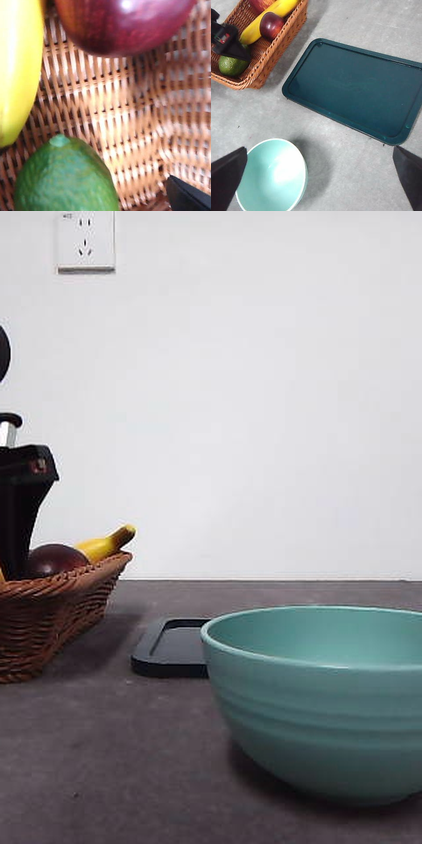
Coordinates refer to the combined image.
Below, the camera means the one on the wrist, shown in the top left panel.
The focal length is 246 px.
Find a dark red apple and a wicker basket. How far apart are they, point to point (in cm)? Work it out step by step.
Dark red apple: at (124, 18), depth ≈ 9.5 cm
Wicker basket: at (126, 134), depth ≈ 16.5 cm
Difference across the image ≈ 5.0 cm
Depth difference = 16.5 - 9.5 = 7.0 cm
Distance = √(difference across the image² + depth difference²) = √(5.0² + 7.0²) = 8.6 cm
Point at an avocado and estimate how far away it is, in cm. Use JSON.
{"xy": [67, 199], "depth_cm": 10.9}
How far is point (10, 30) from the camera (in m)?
0.102
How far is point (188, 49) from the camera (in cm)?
13.0
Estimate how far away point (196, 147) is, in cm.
14.7
